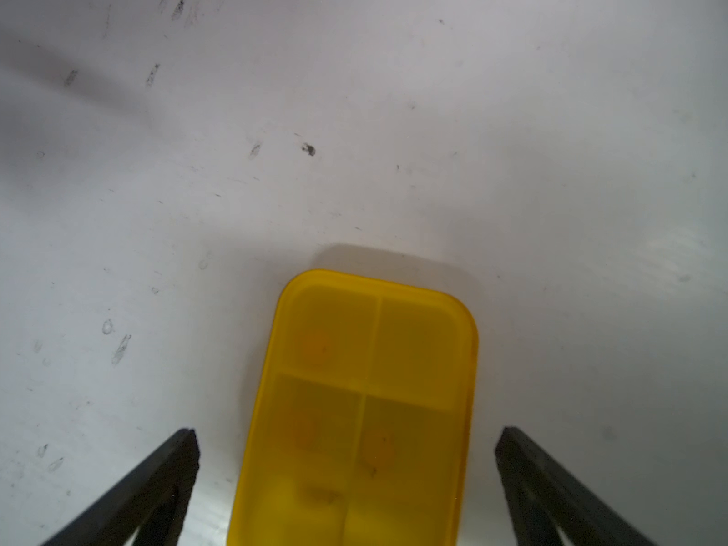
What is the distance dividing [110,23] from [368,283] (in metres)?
0.172

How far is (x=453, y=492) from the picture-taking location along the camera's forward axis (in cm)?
9.9

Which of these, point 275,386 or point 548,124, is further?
point 548,124

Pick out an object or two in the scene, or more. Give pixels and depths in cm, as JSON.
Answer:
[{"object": "yellow pillbox", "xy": [373, 360], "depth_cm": 10.5}]

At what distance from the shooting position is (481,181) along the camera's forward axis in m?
0.131

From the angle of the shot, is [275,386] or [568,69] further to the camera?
[568,69]

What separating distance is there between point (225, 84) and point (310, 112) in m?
0.042

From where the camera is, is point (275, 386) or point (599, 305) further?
point (599, 305)

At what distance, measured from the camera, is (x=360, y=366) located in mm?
104

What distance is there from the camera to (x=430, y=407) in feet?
0.334

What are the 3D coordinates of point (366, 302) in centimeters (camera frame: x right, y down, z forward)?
(0.0, 1.0, 10.7)

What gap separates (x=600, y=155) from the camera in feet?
0.440

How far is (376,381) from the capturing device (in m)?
0.104

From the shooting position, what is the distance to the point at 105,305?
0.391ft

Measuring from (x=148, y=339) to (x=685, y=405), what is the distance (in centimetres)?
20.5

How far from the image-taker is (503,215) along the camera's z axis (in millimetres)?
129

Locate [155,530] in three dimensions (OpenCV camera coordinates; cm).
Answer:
(-5.5, 6.3, 7.8)

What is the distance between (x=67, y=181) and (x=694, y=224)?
264 millimetres
